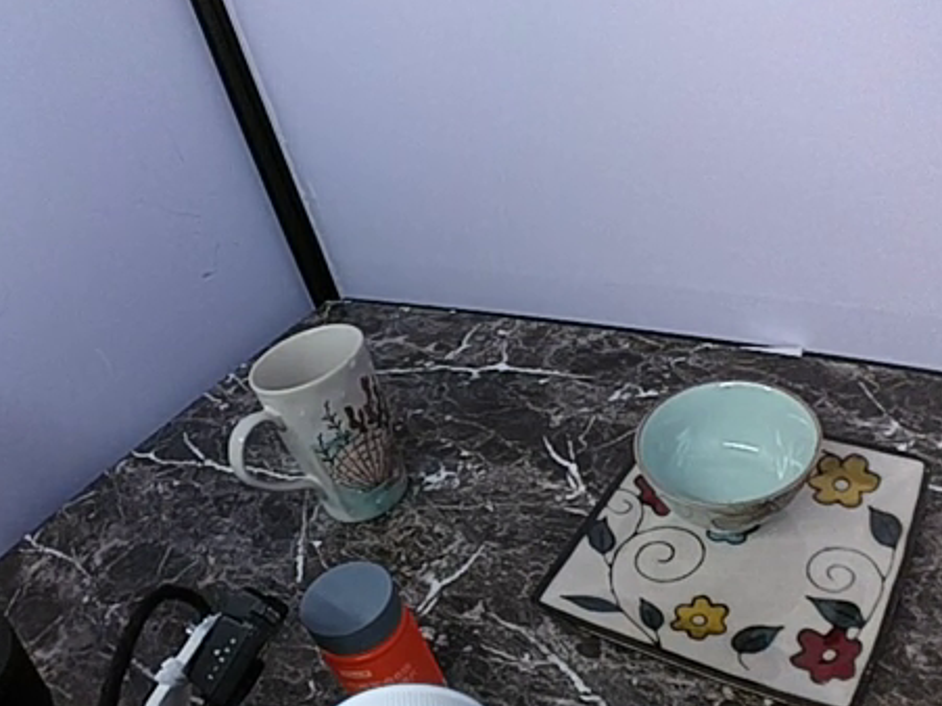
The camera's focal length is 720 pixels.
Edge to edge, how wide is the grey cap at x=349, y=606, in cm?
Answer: About 4.9 centimeters.
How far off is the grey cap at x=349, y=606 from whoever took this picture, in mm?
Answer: About 348 millimeters.
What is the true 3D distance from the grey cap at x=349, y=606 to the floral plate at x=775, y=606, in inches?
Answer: About 9.6 inches.
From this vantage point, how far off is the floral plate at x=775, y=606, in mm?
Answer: About 366 millimeters.
